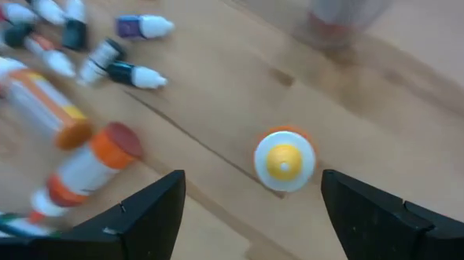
Query: How far am I from the yellow-orange bottle @ 46,109, measured at the fingertips? Measure in cm. No need to be exact.
Result: roughly 20 centimeters
